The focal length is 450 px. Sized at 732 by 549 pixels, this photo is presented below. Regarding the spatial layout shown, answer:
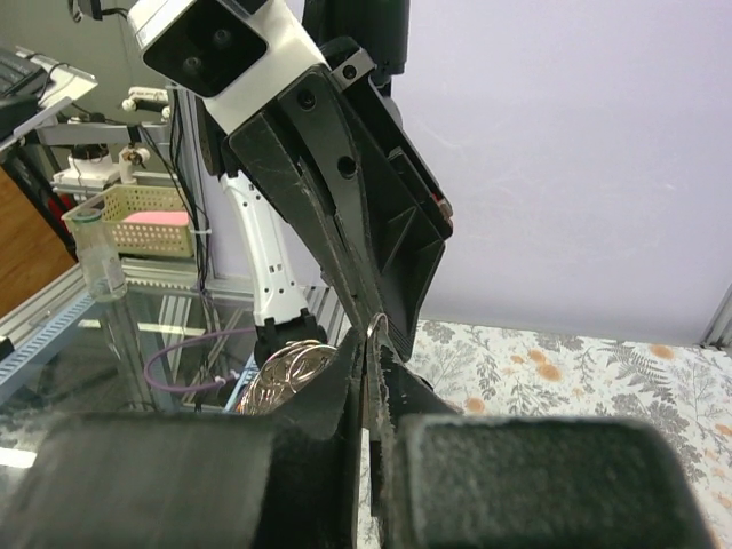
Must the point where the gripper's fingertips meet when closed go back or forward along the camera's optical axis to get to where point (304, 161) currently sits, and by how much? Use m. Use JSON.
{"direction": "forward", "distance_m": 0.044}

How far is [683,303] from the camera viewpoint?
2.780 feet

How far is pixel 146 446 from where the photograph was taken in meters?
0.03

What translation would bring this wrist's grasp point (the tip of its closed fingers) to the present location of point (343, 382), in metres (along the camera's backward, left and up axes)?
(0.053, 0.005, -0.004)

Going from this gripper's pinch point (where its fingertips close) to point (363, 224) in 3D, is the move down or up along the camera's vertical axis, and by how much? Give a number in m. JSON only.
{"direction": "up", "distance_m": 0.040}

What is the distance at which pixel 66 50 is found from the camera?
6.811ft

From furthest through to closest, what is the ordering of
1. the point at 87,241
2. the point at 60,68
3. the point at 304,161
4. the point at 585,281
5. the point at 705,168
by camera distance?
the point at 585,281 > the point at 87,241 > the point at 705,168 > the point at 60,68 > the point at 304,161

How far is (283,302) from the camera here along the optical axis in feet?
1.85

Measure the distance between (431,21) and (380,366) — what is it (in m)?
0.69

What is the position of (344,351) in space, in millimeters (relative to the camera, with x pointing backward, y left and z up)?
(-119, 7, -19)

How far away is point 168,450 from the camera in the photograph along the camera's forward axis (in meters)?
0.03

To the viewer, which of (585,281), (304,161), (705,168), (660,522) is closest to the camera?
(660,522)

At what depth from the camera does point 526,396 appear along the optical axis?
0.69m

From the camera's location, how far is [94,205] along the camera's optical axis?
41.61 inches

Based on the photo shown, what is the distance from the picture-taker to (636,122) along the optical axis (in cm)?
70.0

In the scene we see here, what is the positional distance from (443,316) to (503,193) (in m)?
0.28

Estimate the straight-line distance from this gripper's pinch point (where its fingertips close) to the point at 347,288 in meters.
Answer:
0.03

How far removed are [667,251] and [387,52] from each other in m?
0.76

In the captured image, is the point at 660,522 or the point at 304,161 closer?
the point at 660,522

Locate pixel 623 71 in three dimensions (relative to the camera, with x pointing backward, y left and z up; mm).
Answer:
(-666, -382, 314)

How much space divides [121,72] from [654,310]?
237.1 cm

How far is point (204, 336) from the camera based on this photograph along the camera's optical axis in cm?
77.2

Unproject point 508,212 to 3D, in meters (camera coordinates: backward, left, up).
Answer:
(-0.799, -0.247, 0.121)

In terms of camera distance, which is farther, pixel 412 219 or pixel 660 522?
pixel 412 219

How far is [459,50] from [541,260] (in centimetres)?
39.7

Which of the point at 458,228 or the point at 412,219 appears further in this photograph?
the point at 458,228

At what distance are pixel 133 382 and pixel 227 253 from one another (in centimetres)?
32.2
